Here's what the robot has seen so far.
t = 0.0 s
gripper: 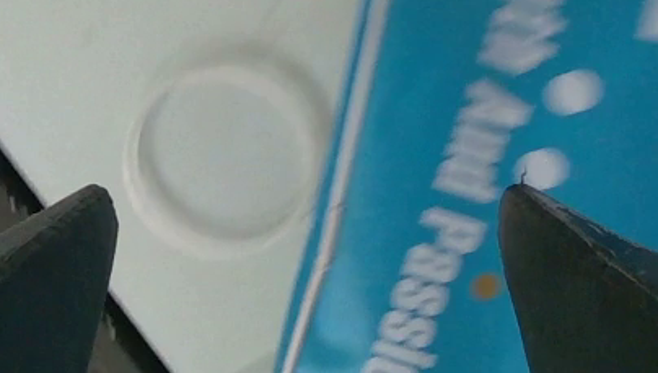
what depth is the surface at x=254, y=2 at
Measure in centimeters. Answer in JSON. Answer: {"answer_cm": 22.6}
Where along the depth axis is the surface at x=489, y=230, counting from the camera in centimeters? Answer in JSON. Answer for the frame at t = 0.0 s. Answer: {"answer_cm": 21.1}
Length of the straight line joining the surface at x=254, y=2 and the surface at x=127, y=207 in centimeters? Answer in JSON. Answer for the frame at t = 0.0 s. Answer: {"answer_cm": 8.6}
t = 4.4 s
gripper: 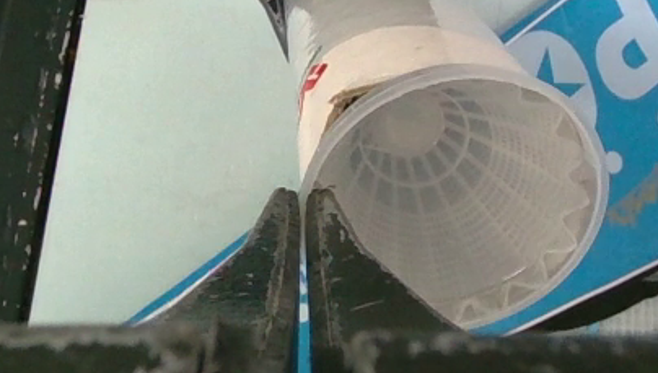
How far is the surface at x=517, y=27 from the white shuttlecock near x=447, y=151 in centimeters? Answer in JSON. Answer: {"answer_cm": 39.2}
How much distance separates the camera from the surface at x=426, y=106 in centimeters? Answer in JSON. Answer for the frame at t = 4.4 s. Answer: {"answer_cm": 19.9}
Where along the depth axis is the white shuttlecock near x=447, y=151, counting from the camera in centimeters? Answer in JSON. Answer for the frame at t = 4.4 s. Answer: {"answer_cm": 19.4}
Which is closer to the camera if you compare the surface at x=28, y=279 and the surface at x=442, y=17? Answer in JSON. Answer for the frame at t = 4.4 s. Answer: {"answer": "surface at x=442, y=17"}
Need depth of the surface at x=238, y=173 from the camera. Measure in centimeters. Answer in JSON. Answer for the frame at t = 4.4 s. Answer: {"answer_cm": 49.2}
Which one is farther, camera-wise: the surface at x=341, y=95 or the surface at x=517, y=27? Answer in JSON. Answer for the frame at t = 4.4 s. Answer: {"answer": "surface at x=517, y=27"}
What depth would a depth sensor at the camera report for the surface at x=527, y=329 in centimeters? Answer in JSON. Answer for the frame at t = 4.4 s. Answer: {"answer_cm": 53.8}
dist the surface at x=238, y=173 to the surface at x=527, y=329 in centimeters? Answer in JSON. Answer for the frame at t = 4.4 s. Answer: {"answer_cm": 24.4}
